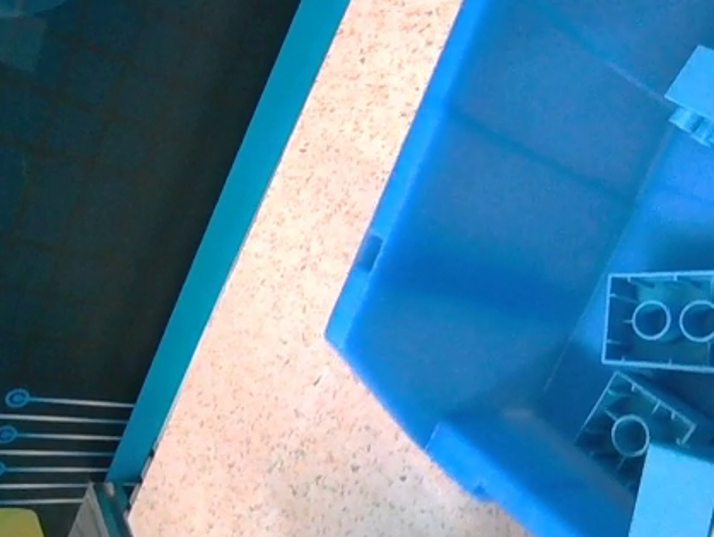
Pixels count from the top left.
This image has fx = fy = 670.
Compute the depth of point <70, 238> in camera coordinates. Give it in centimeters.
49.6 cm

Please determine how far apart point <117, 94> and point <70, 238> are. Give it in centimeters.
11.2 cm

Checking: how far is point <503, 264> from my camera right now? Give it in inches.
8.7 in

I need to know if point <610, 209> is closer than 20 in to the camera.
yep

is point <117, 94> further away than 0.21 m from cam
yep

